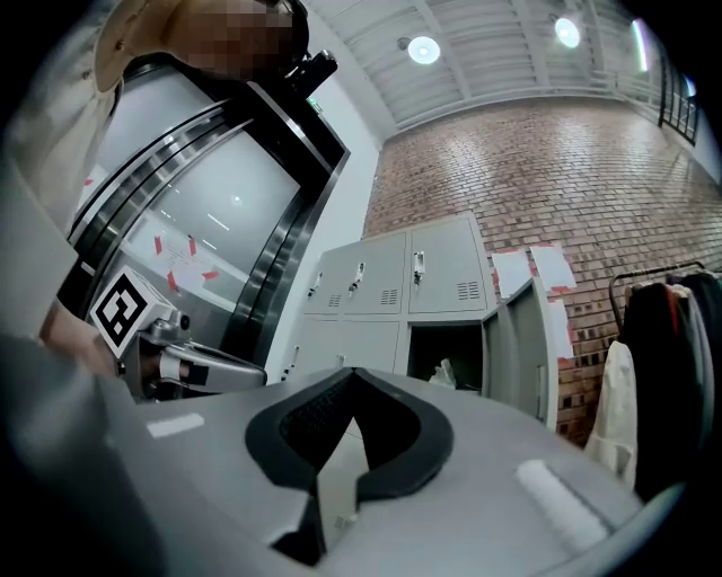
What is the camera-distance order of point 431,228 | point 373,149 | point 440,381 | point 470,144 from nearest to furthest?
point 440,381
point 431,228
point 470,144
point 373,149

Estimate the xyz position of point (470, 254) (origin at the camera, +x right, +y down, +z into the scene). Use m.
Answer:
(0.409, -0.119, 0.561)

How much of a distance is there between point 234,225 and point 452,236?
3.805 feet

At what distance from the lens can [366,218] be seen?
1.784 m

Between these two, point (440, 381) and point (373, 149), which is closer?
point (440, 381)

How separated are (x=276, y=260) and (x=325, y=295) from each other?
1.412 ft

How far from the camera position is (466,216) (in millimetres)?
641

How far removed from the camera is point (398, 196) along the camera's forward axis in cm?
166.6

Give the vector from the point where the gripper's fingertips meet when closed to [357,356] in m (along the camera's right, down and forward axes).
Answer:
(-0.006, 0.215, 0.510)

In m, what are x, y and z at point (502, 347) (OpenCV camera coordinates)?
(0.331, 0.144, 0.316)

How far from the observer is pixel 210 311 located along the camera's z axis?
0.710m

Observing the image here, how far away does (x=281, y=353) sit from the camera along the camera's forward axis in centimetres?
80.6

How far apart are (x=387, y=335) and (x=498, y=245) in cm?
94.6

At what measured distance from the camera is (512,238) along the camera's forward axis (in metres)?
0.855

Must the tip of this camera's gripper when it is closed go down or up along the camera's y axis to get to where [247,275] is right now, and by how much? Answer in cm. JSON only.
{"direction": "up", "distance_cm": 11.6}

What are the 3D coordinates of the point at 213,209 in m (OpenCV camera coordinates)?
(-0.834, -0.440, 0.743)

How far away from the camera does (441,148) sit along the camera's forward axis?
171.3cm

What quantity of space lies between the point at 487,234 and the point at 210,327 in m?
1.744

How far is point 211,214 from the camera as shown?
0.732 m

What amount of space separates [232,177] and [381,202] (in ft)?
4.711

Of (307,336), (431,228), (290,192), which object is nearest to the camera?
(431,228)

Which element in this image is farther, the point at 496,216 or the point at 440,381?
the point at 496,216

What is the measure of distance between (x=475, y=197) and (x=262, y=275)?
1686 mm

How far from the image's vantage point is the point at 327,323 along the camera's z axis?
2.553ft

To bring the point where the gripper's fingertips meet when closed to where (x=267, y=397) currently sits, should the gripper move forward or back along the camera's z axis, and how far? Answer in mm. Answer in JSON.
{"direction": "back", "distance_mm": 49}

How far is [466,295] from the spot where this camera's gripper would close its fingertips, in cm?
53.9

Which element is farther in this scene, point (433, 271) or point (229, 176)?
point (229, 176)
